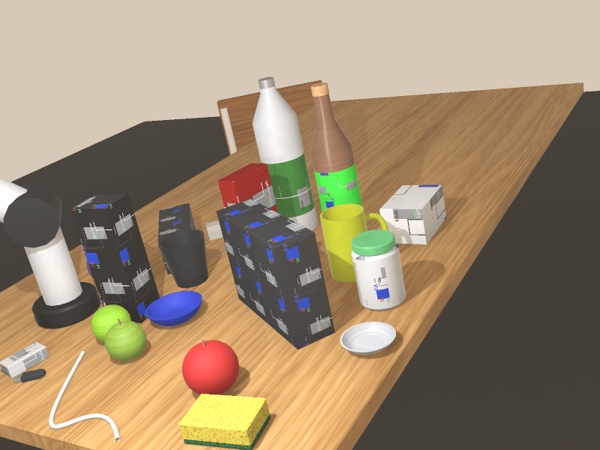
How far away from the viewer does the box seen at 415,213 sit? Measure in m. Use a full sentence. Measured from the camera, the box seen at 415,213 is 1.23 m away.
Is the separation between the sponge seen at 225,421 and the camera under 1.6 m? (Y/N) Y.
Say how far the sponge seen at 225,421 is from the box seen at 415,213. Measure in m. Use a full sentence. The vector from the sponge seen at 225,421 to the box seen at 415,213 has a length of 0.56 m.
